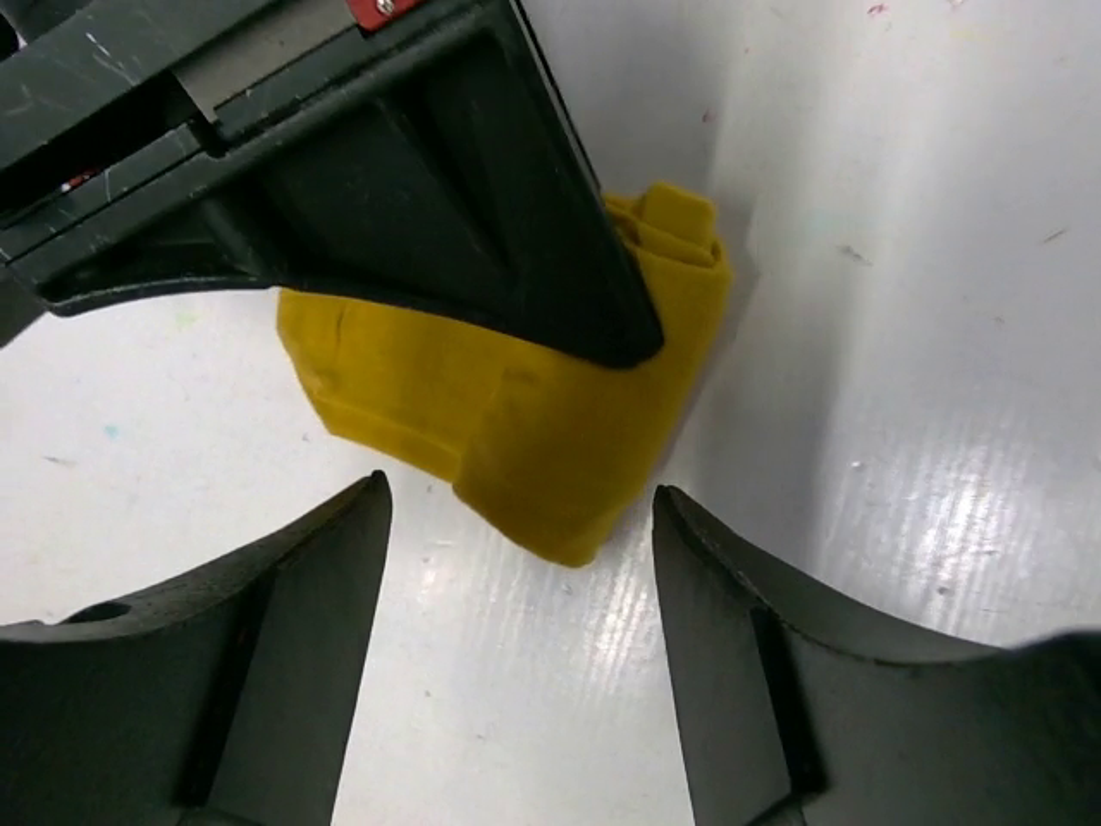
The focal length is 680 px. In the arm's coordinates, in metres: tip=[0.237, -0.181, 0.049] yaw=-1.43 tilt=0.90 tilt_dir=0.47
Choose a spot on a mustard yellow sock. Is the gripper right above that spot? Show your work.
Mustard yellow sock: at (547, 439)
Where the gripper would land: (537, 491)
Offset right in the picture ≈ 0.003 m
Offset up in the picture ≈ 0.013 m
Picture right, in the arm's axes = (cos(yaw), sin(yaw)) = (cos(-1.43), sin(-1.43)) = (0.140, -0.990)
Picture up, in the arm's axes = (-sin(yaw), cos(yaw)) = (0.990, 0.140)
Move = offset right · picture right + offset up · picture up = 0.003 · (0.140, -0.990) + 0.013 · (0.990, 0.140) = (0.013, -0.001) m
New position = tip + move = (0.237, -0.181) + (0.013, -0.001) = (0.250, -0.182) m
Length of the move = √(0.013² + (-0.001)²) = 0.013 m
Lined up (within 0.02 m)? 0.013 < 0.02, so yes
